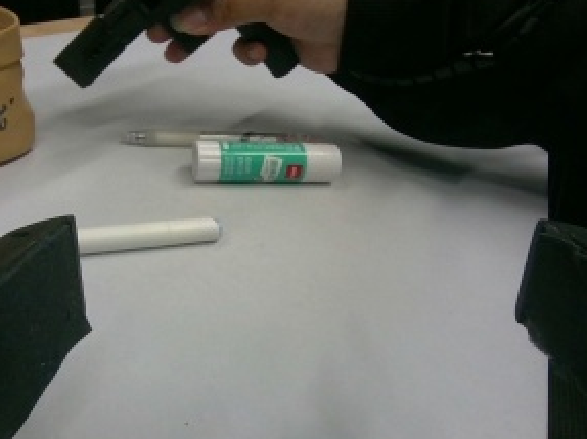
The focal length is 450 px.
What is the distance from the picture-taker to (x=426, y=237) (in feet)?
0.925

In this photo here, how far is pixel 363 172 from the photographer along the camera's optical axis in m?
0.337

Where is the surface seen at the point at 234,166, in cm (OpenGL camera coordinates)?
(-3.7, 3.3, -27.4)

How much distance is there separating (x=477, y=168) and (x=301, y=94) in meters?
0.179

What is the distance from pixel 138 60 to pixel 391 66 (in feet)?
0.898

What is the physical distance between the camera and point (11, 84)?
0.755 ft

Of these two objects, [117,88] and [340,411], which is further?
[117,88]

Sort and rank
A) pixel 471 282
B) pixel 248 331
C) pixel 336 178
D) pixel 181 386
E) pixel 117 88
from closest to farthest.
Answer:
pixel 181 386, pixel 248 331, pixel 471 282, pixel 336 178, pixel 117 88

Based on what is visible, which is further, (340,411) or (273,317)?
(273,317)

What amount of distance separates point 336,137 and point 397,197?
91 millimetres

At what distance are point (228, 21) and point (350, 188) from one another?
5.32 inches

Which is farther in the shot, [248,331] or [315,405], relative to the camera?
[248,331]

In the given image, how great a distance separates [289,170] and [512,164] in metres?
0.229

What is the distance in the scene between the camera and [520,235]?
12.08 inches

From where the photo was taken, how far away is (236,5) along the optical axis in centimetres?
25.5

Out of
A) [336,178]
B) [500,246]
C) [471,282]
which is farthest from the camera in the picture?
[336,178]

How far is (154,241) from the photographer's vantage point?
21.6 cm

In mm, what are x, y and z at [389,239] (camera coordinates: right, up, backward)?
(57, -12, -272)

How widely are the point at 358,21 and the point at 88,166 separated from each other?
188 millimetres

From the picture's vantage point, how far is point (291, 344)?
0.192m

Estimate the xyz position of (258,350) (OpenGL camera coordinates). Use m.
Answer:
(-0.015, -0.055, -0.185)

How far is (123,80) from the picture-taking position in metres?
0.390

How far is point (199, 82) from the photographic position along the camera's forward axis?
0.420 meters
